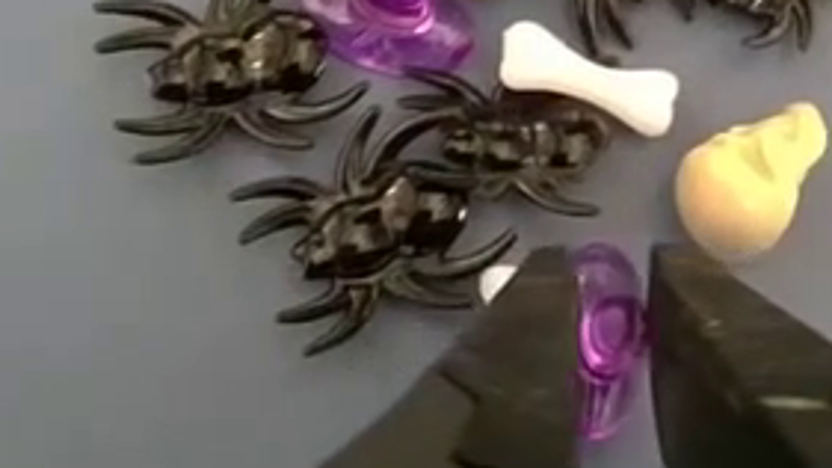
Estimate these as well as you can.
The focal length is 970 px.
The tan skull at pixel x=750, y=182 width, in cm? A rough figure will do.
2 cm
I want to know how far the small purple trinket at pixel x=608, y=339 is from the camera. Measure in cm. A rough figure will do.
12 cm
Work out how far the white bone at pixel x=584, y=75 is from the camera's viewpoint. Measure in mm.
128 mm
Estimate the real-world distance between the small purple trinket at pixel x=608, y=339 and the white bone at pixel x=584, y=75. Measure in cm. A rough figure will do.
3 cm
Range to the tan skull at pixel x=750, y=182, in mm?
121 mm
